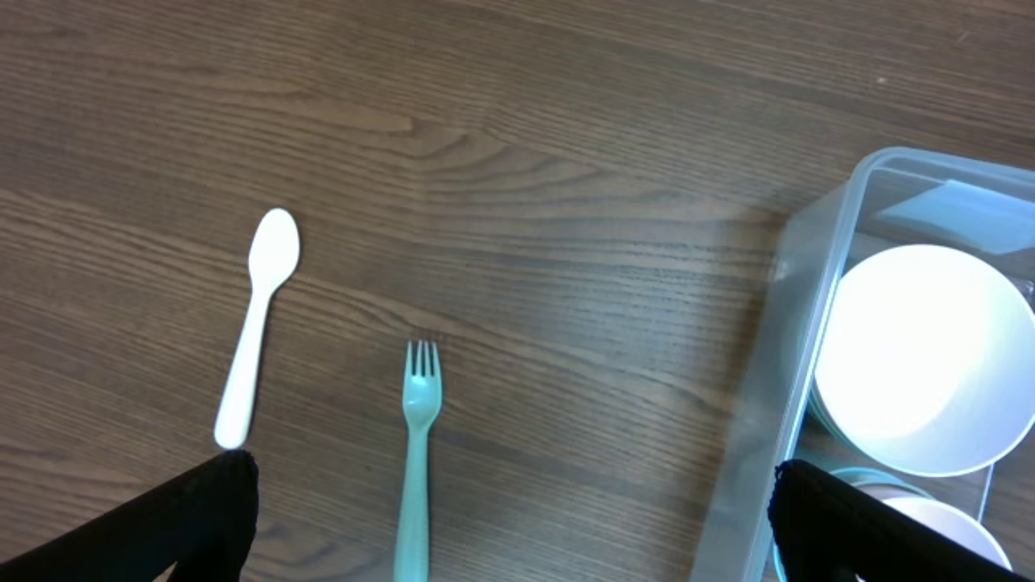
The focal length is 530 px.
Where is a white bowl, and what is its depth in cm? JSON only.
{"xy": [925, 369], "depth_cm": 30.7}
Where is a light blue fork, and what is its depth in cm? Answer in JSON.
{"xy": [422, 379], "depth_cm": 33.9}
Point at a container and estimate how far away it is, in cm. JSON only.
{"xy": [922, 196], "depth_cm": 27.4}
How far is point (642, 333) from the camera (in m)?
0.343
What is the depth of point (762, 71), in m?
0.354
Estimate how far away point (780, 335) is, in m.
0.305
